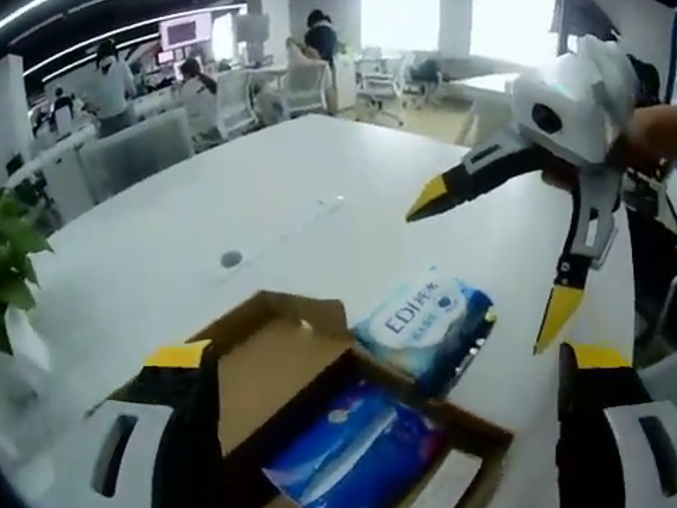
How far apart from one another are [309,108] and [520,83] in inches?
115.64

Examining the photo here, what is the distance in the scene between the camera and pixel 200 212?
59.6 cm

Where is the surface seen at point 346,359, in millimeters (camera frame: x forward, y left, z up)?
(240, -4, -89)

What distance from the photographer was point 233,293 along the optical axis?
16.34 inches

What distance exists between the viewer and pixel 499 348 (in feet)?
1.005

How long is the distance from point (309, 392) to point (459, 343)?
0.546 ft

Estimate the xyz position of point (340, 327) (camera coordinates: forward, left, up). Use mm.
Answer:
(252, -1, -63)

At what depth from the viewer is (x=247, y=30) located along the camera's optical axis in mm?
2794

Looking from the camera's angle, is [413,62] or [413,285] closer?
[413,285]

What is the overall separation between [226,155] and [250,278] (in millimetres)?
573

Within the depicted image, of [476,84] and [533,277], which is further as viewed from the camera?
[476,84]

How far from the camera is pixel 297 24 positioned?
523.8 centimetres

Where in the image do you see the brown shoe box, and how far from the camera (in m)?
(267, 372), 0.260 m

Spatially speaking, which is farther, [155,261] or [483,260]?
[155,261]

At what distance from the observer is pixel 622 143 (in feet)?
0.424

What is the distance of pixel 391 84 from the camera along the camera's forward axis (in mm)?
3380

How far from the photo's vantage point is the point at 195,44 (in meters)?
2.435

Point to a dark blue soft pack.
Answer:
(351, 449)

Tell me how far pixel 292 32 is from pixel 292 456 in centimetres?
741.4

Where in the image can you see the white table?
(273, 204)
